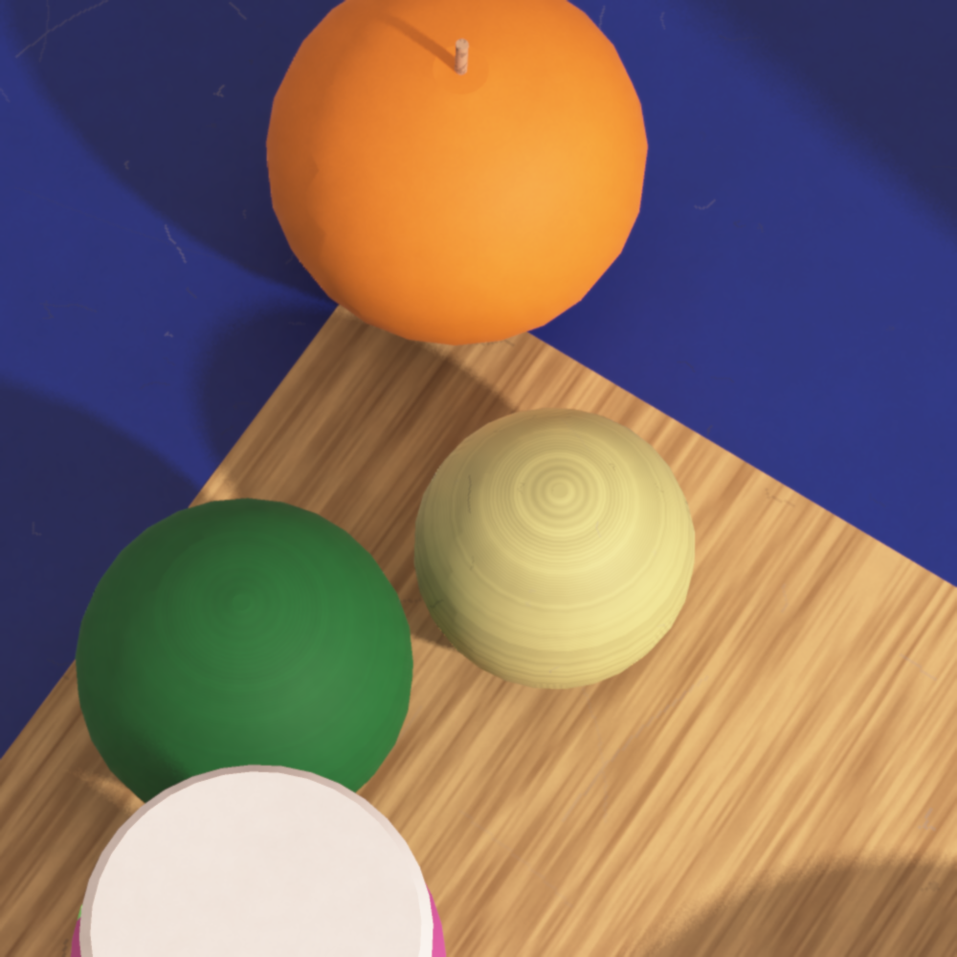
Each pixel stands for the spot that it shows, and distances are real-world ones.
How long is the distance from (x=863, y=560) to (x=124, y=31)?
201 mm

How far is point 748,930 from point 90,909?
0.179 metres

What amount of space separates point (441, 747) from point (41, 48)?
18.5cm

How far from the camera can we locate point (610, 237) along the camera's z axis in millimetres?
911

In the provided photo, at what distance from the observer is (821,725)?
3.003 ft

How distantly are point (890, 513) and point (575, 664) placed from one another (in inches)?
3.56

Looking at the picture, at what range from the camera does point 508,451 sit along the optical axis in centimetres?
88.0

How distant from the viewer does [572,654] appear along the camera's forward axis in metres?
0.880

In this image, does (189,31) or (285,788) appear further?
(189,31)

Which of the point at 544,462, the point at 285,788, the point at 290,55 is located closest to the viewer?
the point at 285,788

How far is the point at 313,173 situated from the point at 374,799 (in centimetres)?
12.8

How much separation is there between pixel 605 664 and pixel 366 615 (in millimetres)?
54

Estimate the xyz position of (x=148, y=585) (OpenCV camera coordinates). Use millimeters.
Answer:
(-63, 21, 858)

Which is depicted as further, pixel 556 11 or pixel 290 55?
pixel 290 55

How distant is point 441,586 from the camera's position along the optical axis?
88.3 cm

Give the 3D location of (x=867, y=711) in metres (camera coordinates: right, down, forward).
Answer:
(0.080, 0.048, 0.917)

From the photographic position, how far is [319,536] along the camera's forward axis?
86.7 cm

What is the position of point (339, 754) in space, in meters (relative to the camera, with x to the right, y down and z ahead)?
(-0.027, 0.053, 0.860)

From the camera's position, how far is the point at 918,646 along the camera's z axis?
3.029 feet

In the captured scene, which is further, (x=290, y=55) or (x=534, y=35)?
(x=290, y=55)

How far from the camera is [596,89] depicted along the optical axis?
902 millimetres

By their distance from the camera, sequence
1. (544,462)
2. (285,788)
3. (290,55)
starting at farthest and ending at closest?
(290,55)
(544,462)
(285,788)

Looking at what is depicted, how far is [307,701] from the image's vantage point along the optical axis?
851mm
